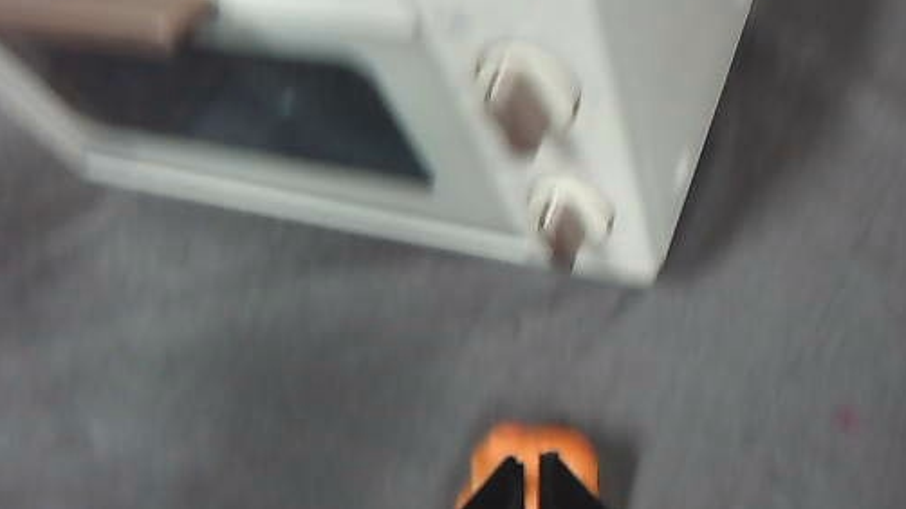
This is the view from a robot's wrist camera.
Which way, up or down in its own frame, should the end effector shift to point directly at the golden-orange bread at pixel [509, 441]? Move the gripper down.
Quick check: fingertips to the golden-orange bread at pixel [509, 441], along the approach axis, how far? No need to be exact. It's 8 in.
